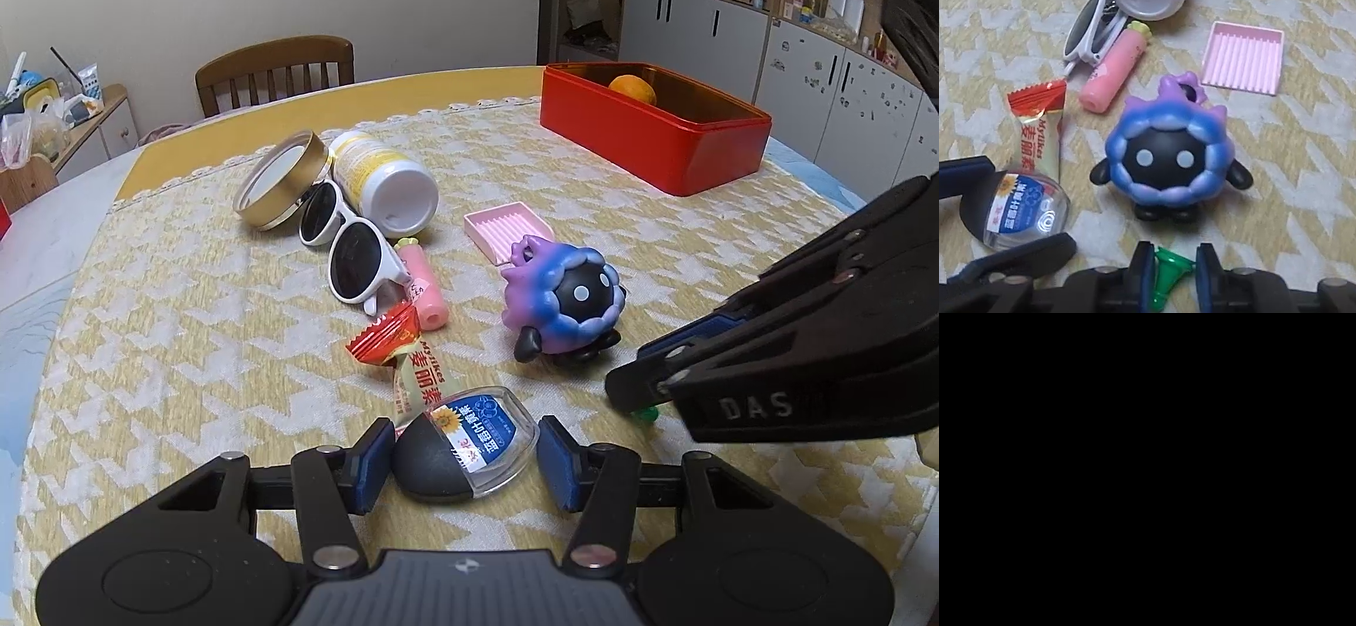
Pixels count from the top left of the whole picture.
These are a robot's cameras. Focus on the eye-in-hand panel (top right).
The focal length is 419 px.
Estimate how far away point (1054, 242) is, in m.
0.16
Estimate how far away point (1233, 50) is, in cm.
23.2
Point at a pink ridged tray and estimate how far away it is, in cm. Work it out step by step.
Pixel: (1244, 58)
Endpoints: (1204, 52), (1281, 63)
Size in pixels = √((1281 − 1204)² + (63 − 52)²) = 78 px
Physical size ≈ 4.4 cm
Distance = focal length × physical size / size in pixels = 419 × 4.4 / 78 = 23.6 cm
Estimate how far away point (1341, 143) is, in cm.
20.0
